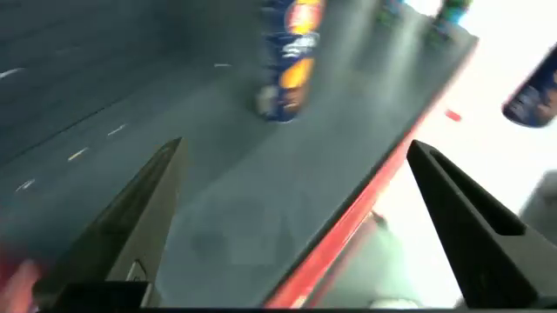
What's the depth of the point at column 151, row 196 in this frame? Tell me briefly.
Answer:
It's roughly 89 mm from the lens.
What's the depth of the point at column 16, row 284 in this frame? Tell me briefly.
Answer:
It's roughly 234 mm from the lens.
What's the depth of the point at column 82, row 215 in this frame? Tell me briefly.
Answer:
It's roughly 329 mm from the lens.
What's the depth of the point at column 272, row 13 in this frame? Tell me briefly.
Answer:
It's roughly 285 mm from the lens.
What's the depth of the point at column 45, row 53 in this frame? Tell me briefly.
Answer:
It's roughly 274 mm from the lens.
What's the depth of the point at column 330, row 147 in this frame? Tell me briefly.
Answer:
It's roughly 394 mm from the lens.
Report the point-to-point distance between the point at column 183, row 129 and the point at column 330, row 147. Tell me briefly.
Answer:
I'd say 210 mm.
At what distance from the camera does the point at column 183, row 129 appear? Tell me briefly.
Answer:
The depth is 409 mm.
